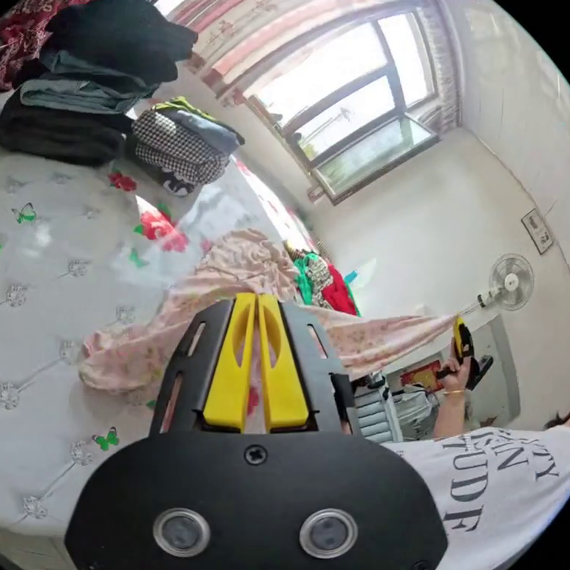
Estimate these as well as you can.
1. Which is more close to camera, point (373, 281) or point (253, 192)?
Going with point (253, 192).
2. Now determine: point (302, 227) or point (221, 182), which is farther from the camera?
I'd go with point (302, 227).
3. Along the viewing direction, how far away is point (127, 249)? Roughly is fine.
The camera is 0.3 meters from point (127, 249).
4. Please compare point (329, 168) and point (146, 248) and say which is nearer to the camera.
Closer: point (146, 248)
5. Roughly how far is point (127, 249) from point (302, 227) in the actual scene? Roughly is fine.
2.0 meters or so.
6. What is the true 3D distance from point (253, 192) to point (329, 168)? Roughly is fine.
1.4 meters
